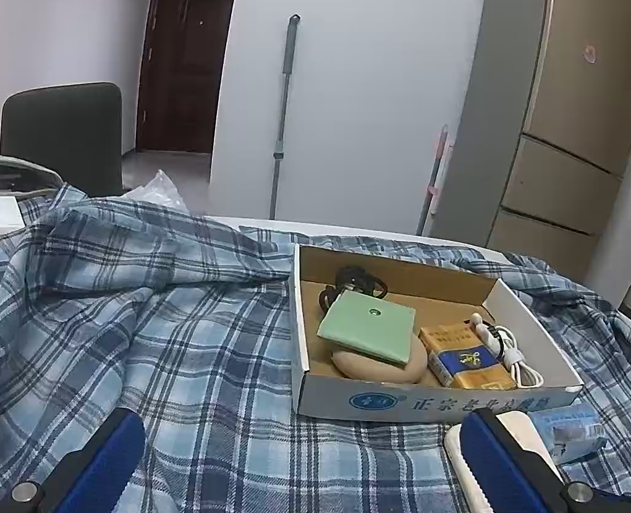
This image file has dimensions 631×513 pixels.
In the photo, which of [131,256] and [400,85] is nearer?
[131,256]

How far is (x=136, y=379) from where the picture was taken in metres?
0.227

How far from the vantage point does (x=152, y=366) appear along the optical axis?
244 millimetres

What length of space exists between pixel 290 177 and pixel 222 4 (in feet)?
9.738

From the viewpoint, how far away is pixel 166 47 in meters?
3.317

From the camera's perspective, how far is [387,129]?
142.7 cm

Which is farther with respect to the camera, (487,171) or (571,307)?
(487,171)

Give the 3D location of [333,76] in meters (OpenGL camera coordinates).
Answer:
(0.071, 0.681, -1.323)

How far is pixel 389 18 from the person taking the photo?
1229 mm

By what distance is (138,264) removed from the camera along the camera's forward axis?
0.294 metres

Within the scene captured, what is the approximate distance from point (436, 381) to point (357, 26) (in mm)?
1365

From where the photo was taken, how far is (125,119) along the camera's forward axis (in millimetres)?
3330

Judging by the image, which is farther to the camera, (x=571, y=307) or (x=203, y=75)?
(x=203, y=75)

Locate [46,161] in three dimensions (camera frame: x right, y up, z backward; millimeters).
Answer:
(-684, 269, -780)

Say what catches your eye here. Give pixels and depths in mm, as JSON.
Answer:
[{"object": "cloth", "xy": [119, 341], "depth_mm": 232}, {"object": "box", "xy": [428, 397], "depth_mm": 224}, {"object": "dark chair", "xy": [63, 137], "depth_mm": 790}, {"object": "mop", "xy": [283, 118], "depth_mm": 1361}, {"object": "fridge", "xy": [563, 94], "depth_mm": 914}]

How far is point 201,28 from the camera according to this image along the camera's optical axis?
10.714ft

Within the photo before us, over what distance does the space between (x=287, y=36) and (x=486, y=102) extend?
758 millimetres

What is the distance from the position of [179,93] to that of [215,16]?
89.8 cm
